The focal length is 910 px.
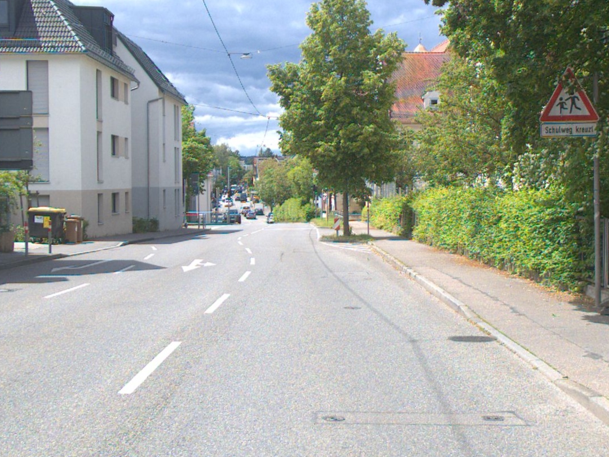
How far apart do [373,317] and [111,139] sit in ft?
115

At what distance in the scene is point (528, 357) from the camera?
30.4 feet

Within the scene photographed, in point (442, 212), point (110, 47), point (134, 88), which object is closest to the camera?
point (442, 212)

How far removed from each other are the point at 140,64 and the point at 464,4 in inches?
1866

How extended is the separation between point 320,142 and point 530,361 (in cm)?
3124

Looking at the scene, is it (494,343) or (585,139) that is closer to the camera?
(494,343)

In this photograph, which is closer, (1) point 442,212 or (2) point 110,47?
(1) point 442,212

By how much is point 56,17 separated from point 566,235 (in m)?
32.0

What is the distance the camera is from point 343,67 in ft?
135

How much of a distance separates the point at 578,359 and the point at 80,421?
16.2 ft

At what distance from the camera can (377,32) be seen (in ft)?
136

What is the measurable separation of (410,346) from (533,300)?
4.23 m

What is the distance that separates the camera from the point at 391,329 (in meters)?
11.6

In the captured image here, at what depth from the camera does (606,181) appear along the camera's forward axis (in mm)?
13500

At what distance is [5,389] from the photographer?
774 centimetres

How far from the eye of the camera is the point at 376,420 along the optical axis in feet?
22.0

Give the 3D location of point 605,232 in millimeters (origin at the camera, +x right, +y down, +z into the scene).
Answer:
(4468, 53, 13433)

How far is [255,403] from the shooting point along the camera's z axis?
738 centimetres

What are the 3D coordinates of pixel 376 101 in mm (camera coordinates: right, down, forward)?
(3296, -5492, 41224)

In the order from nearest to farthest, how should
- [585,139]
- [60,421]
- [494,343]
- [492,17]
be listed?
[60,421] < [494,343] < [492,17] < [585,139]

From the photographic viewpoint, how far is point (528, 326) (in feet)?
37.2

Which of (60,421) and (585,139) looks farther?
(585,139)

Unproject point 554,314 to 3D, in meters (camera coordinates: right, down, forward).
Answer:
(3.35, 1.10, 12.22)
